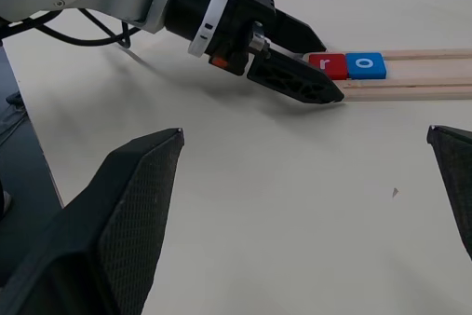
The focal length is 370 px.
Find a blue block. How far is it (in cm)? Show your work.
Location: (364, 65)
Opposite edges: (347, 66), (384, 66)
Size in the image = 384 - 347 = 37 px
Physical size ≈ 3.0 cm
Depth = focal length * physical size / size in the image = 370 * 3.0 / 37 = 30.0 cm
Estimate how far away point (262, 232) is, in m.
0.207
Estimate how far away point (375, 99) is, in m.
0.284
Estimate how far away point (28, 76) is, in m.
0.342
